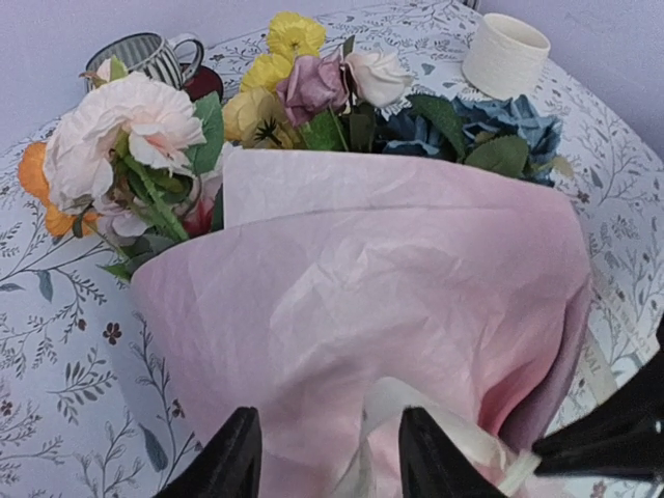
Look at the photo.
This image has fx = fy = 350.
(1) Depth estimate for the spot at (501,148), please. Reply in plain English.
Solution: The spot at (501,148) lies at roughly 19.9 centimeters from the camera.
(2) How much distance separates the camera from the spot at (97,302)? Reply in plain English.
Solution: Looking through the camera, the spot at (97,302) is about 23.5 centimeters away.
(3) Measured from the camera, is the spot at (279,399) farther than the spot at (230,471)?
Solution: yes
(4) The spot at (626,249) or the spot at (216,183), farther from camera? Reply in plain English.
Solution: Of the spot at (626,249) and the spot at (216,183), the one sitting further away is the spot at (626,249).
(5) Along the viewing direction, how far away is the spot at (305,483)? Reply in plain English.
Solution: From the lens, the spot at (305,483) is about 11.4 centimeters away.
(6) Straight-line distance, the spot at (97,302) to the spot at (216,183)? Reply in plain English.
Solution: The actual distance between the spot at (97,302) and the spot at (216,183) is close to 15.6 centimeters.
